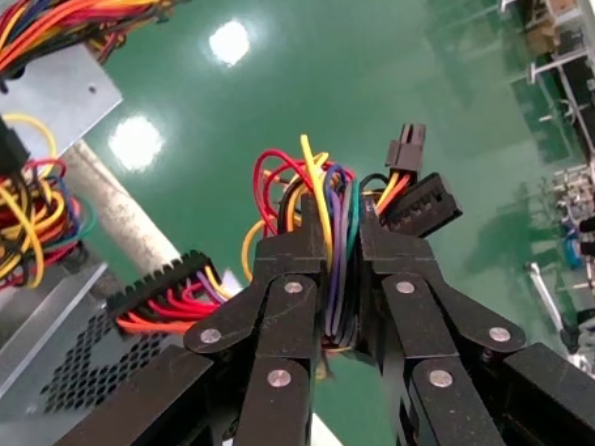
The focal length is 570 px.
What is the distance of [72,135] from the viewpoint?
0.243 m

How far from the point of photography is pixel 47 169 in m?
0.211

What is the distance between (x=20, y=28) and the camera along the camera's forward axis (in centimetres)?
22.2

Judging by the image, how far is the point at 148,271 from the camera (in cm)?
37.9

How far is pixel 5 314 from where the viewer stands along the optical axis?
1.186 feet

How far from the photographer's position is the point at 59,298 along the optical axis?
37.6 cm

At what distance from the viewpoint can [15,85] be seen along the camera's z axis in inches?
8.89
